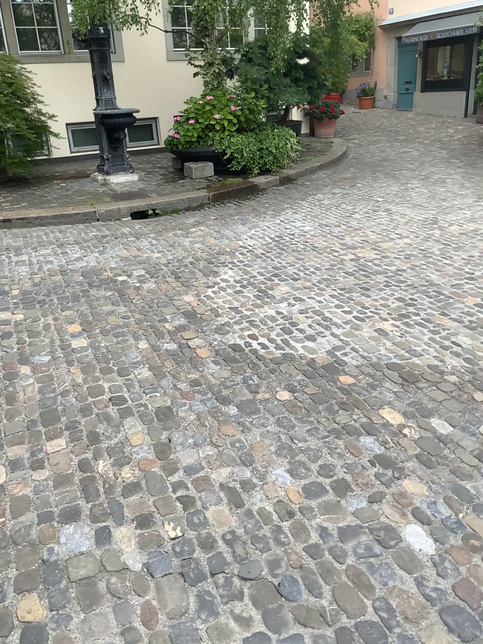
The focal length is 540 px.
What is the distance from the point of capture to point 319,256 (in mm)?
4871

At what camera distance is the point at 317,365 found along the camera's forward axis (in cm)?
309

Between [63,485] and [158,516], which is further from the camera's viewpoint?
[63,485]

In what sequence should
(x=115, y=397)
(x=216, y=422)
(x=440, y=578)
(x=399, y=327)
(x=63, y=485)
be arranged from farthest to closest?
(x=399, y=327) > (x=115, y=397) > (x=216, y=422) > (x=63, y=485) > (x=440, y=578)

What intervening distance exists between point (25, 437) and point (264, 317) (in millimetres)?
1780

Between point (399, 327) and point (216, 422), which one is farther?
point (399, 327)

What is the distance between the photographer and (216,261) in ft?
15.9

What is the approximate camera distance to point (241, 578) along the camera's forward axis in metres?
1.77

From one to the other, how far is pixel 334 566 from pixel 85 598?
2.70 feet

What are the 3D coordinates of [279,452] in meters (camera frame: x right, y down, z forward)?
(0.17, 0.61, 2.37)

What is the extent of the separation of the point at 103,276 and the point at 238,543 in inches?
123

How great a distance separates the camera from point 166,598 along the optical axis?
1703 millimetres

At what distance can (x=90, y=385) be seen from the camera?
9.59 ft

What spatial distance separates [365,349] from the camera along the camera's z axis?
3.24 meters

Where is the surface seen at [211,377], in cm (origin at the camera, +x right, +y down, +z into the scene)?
(-16, 35, 298)

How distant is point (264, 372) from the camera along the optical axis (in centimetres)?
302

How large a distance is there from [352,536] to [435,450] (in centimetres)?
66

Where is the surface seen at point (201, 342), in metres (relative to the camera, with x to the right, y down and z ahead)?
(-0.25, 0.17, 3.38)

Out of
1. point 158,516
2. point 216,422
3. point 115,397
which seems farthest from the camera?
point 115,397

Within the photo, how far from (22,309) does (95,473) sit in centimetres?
207

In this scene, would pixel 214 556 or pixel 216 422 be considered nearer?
pixel 214 556

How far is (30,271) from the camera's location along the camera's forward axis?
15.7 ft

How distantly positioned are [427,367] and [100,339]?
2.01 metres
